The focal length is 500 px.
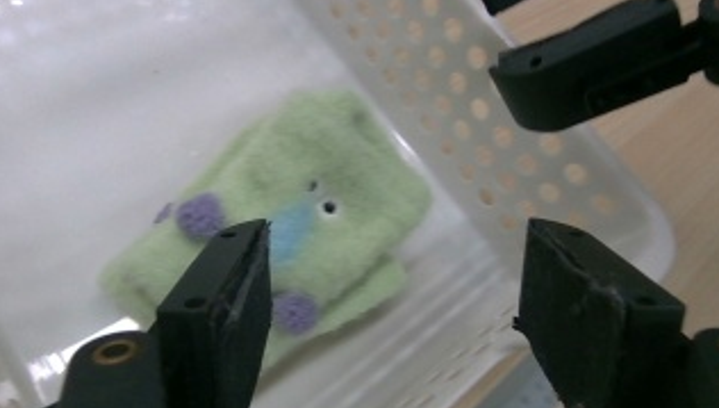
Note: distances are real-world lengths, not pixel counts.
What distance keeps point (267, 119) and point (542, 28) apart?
22.0 cm

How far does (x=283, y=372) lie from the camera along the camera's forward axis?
195mm

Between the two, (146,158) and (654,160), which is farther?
(654,160)

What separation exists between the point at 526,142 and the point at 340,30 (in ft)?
0.391

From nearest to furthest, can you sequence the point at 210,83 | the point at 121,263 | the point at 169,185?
the point at 121,263, the point at 169,185, the point at 210,83

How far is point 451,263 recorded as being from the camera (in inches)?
9.18

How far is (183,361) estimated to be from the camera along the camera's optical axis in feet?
0.206

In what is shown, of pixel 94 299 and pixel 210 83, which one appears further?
pixel 210 83

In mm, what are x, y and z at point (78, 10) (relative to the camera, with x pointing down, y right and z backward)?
(-92, -133, -235)

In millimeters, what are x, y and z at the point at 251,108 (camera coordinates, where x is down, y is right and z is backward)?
(-46, -52, -240)

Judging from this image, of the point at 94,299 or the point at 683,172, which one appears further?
the point at 683,172

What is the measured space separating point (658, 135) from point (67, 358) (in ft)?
1.095

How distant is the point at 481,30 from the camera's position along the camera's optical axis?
0.641 ft

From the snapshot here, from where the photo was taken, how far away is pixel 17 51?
219mm

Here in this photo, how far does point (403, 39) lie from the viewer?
0.231 m

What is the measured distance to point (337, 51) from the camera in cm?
26.6

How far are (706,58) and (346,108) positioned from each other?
110 mm

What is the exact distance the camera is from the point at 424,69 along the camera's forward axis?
23.0 cm

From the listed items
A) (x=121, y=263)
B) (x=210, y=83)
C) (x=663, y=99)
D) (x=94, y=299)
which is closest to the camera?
(x=121, y=263)

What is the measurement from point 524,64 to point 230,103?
157 millimetres

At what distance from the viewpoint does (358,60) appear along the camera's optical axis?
0.859ft

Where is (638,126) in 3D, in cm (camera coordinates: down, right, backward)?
(-4.8, 17.2, -30.4)

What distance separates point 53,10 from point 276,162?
0.493 feet
